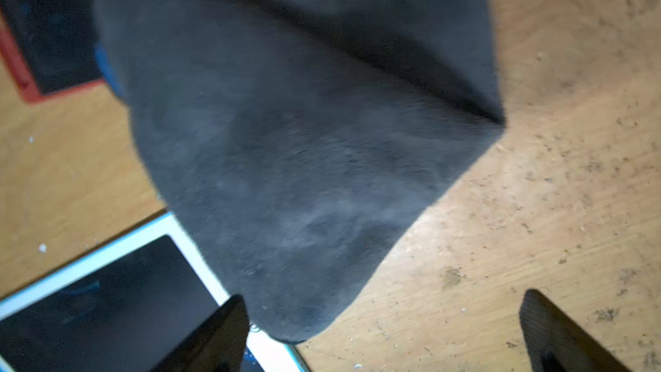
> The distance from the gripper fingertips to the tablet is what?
297 mm
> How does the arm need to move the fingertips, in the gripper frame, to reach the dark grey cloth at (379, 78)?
Right 2 mm; up 55 mm; forward 67 mm
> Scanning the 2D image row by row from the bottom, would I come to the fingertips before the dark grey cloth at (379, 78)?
Yes
